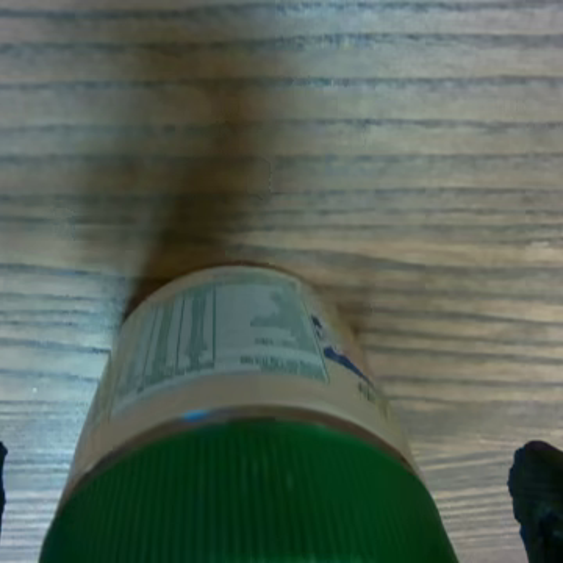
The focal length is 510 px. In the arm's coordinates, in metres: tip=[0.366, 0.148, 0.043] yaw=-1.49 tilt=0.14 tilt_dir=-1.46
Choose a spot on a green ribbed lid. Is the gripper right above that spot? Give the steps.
Green ribbed lid: pixel (249, 490)
Where the gripper would land: (247, 334)
Error right in the picture: about -0.005 m
Error up in the picture: about 0.015 m, ignoring height (the point only appears below the landing spot because of the viewpoint)
Picture right, in the arm's axes = (cos(yaw), sin(yaw)) = (cos(-1.49), sin(-1.49)) = (0.081, -0.997)
Picture up, in the arm's axes = (-sin(yaw), cos(yaw)) = (0.997, 0.081)
Move = error right * picture right + error up * picture up = -0.005 * (0.081, -0.997) + 0.015 * (0.997, 0.081) = (0.015, 0.006) m
Goal = tip + move = (0.366, 0.148) + (0.015, 0.006) = (0.381, 0.154) m
Length of the move = sqrt(0.015^2 + 0.006^2) = 0.016 m
Lined up (within 0.02 m)? 0.016 < 0.02, so yes
